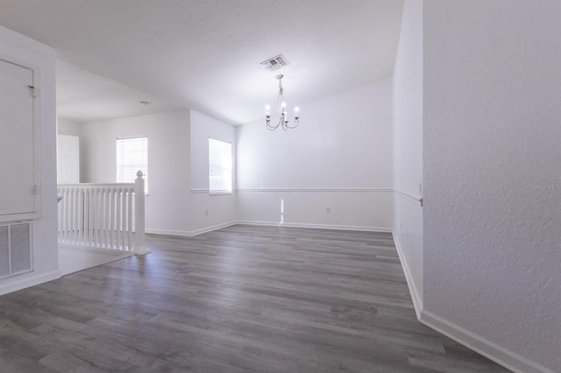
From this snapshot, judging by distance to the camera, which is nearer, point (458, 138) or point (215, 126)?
point (458, 138)

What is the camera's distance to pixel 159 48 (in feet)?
9.21

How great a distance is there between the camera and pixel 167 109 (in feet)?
15.4

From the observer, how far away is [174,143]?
4809mm

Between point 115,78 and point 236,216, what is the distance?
3891mm

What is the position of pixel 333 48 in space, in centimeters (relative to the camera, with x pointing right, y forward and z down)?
(75, 341, -196)

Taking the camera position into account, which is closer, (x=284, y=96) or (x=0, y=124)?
(x=0, y=124)

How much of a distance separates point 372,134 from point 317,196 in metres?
1.74

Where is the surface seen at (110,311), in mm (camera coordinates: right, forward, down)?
(-1321, 1860, 968)

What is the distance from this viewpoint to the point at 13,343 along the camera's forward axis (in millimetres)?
1481

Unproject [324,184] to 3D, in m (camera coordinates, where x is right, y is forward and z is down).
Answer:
(0.99, 5.36, -0.05)

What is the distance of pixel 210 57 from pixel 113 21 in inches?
43.0

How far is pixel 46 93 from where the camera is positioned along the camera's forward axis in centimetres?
248

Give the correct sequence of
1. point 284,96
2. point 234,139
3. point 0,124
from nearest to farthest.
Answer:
point 0,124
point 284,96
point 234,139

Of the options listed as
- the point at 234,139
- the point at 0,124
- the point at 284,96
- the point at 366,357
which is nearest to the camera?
the point at 366,357

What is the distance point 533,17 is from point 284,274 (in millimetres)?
2567

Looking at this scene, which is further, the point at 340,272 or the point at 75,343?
the point at 340,272

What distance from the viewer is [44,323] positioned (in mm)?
1705

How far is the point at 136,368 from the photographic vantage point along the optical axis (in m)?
1.27

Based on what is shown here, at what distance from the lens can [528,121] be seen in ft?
3.92

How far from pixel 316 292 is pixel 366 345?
0.76 metres

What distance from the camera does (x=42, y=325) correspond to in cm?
168

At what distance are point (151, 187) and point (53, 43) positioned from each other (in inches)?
118
